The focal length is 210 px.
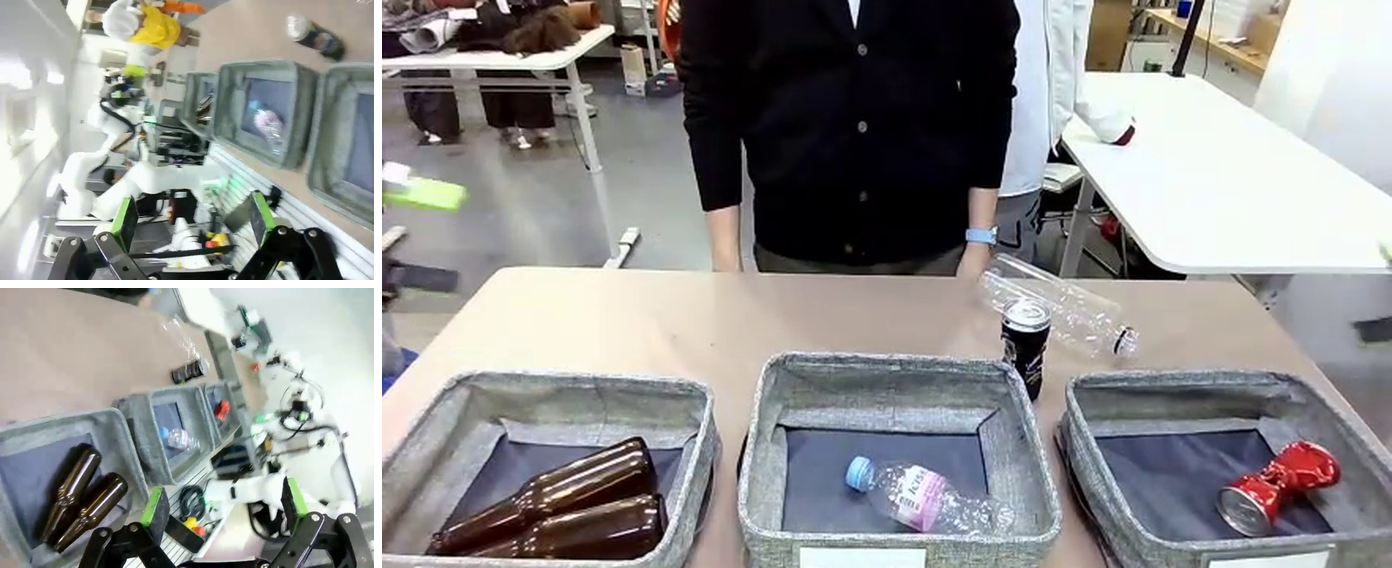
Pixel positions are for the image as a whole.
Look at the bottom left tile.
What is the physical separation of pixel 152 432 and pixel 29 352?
308 millimetres

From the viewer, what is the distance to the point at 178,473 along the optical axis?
52.3 cm

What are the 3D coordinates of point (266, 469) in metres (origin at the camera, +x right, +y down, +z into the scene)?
(0.795, 0.384, 1.987)

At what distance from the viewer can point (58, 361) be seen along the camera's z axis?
0.365 metres

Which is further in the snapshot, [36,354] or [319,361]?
[319,361]

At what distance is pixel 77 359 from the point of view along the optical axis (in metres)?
0.406

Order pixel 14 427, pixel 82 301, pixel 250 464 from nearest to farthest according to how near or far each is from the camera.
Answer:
pixel 14 427
pixel 82 301
pixel 250 464

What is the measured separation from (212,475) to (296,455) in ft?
7.769

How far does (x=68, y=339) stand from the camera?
15.33 inches

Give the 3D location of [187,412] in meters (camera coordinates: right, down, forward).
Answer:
(0.001, -0.062, 0.686)

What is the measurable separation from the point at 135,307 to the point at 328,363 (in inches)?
115.63

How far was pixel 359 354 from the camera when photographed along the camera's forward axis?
2.153m

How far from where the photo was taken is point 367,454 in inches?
92.47

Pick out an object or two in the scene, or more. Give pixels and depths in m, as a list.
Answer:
- black can (190, 373): 0.668 m

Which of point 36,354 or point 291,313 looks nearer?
point 36,354

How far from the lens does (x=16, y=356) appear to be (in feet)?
0.932

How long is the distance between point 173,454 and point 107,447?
24.2cm

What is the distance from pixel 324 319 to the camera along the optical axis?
7.540 ft
